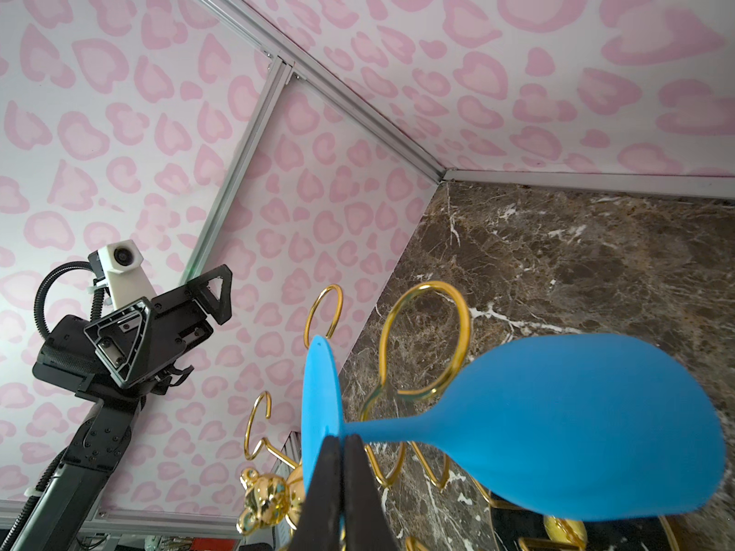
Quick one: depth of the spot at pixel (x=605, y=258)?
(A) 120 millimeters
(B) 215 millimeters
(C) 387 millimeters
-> (C) 387 millimeters
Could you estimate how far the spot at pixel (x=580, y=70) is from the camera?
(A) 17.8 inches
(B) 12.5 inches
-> (B) 12.5 inches
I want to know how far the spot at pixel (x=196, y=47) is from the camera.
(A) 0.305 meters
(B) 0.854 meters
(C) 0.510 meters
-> (C) 0.510 meters
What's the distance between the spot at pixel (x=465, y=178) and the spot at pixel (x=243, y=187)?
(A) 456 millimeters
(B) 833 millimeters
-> (A) 456 millimeters
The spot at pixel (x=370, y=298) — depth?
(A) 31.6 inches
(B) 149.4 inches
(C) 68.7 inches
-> (A) 31.6 inches
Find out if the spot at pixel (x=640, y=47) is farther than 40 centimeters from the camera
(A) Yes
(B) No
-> (B) No
